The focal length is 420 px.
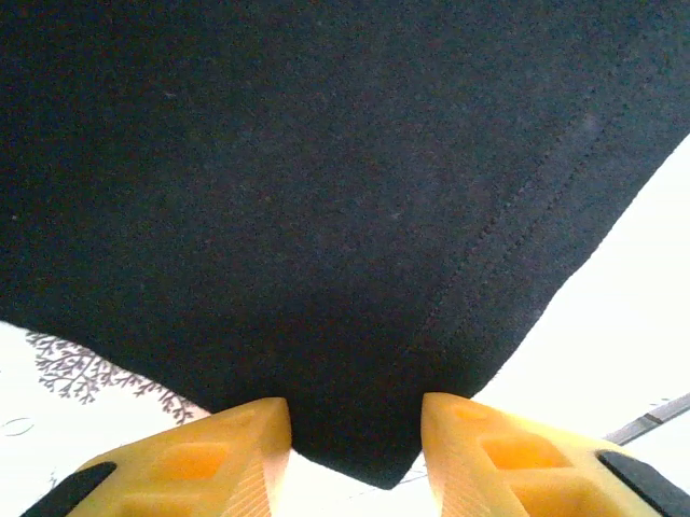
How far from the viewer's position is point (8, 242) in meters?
0.08

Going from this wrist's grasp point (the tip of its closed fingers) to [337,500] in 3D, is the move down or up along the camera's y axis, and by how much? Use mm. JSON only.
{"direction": "down", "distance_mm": 24}

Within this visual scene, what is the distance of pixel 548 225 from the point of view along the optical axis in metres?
0.09

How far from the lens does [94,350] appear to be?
85mm

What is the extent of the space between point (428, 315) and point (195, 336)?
48 millimetres

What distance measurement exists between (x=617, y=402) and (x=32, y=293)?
0.13 metres

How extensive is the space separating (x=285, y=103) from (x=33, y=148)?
4.4 centimetres

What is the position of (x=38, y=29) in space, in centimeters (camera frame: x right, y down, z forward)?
(-5.0, -3.7, 6.7)

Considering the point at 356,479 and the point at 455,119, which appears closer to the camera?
the point at 455,119

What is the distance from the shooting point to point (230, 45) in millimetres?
71

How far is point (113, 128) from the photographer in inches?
2.86

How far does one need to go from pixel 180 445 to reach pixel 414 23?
8.3cm

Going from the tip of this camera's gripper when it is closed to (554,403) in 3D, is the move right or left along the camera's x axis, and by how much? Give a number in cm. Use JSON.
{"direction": "right", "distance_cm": 4.7}

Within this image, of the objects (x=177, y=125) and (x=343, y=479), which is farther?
(x=343, y=479)

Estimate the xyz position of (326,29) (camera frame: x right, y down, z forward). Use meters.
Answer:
(-0.004, -0.039, 0.071)

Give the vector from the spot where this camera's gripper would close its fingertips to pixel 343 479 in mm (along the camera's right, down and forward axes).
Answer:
(-3, 19, 7)

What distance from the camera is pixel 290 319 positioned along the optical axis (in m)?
0.09

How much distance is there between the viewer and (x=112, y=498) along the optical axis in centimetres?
5.5

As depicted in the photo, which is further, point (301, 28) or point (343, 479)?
point (343, 479)

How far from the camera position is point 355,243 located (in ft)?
0.27

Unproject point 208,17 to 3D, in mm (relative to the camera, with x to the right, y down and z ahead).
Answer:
(-23, -40, 69)

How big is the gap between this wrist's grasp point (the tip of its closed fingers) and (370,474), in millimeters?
18

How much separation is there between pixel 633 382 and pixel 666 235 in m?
0.04

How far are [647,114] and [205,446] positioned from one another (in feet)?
0.34

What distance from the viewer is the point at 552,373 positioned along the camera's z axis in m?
0.10
